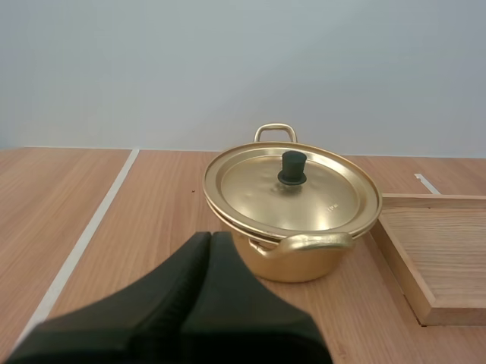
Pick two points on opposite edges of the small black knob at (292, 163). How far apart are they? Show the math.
Actual size ≈ 3.2 cm
Opposite edges: (292, 151), (292, 185)
Size in pixels = 185 - 151 = 34 px
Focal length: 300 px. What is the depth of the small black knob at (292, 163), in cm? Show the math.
Depth = focal length * actual size / size in pixels = 300 * 3.2 / 34 = 28.2 cm
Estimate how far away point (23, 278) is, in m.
0.264
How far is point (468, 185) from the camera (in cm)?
44.0
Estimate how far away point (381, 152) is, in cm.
51.0
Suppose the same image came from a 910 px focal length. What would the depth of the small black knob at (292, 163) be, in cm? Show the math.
Depth = focal length * actual size / size in pixels = 910 * 3.2 / 34 = 85.6 cm
